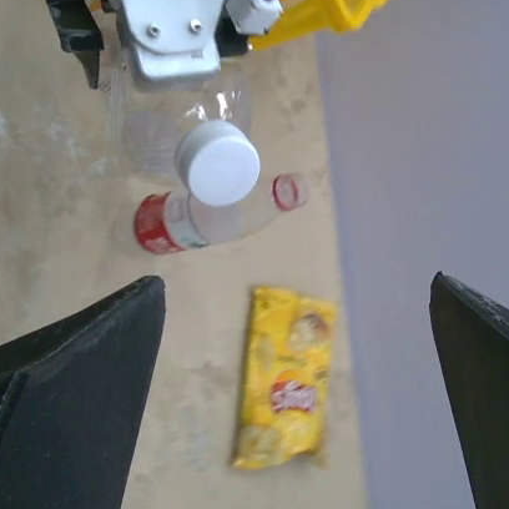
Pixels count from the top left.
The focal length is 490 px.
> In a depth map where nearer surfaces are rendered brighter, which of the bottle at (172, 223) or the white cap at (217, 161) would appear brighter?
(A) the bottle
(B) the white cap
(B) the white cap
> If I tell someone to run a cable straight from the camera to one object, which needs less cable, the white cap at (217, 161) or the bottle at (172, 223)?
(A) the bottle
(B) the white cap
(B) the white cap
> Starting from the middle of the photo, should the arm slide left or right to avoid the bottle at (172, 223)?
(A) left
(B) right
(B) right
